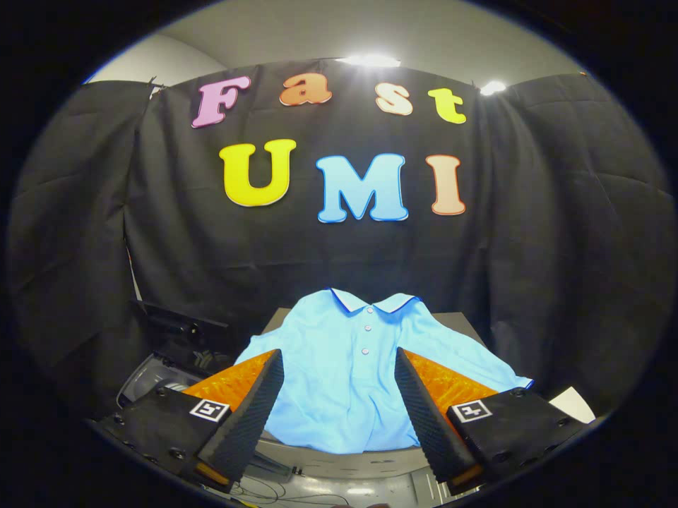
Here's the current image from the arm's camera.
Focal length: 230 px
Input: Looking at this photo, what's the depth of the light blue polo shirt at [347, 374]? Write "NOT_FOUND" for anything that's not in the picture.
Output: Somewhere near 26.1 centimetres.
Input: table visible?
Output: yes
